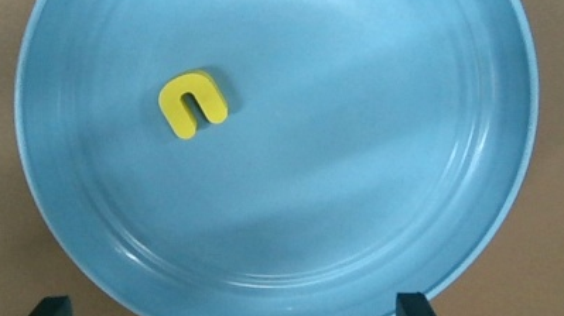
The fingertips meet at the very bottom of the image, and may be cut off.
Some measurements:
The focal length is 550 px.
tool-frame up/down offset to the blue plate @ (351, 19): Up 8.6 centimetres
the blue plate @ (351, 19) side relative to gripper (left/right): Right
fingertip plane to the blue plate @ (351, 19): 6.5 centimetres
